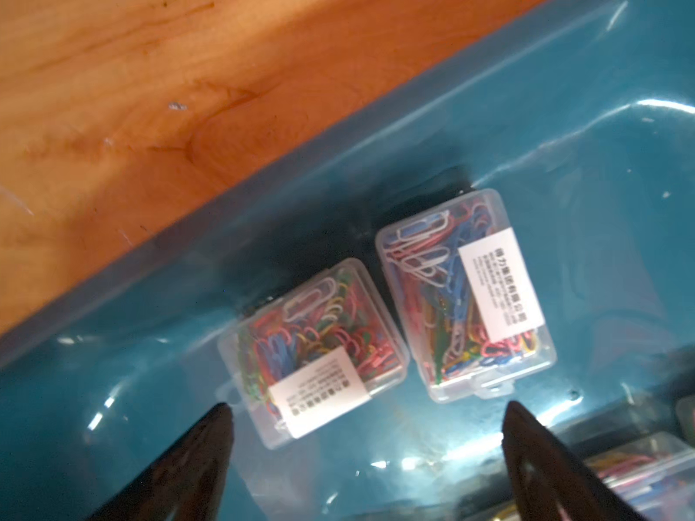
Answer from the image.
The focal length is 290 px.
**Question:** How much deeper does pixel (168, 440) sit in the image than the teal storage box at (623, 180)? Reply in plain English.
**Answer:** That's about 4.5 cm.

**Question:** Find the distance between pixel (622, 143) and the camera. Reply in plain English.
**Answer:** About 11.4 cm.

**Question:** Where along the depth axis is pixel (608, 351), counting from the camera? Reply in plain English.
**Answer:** Somewhere near 12.4 cm.

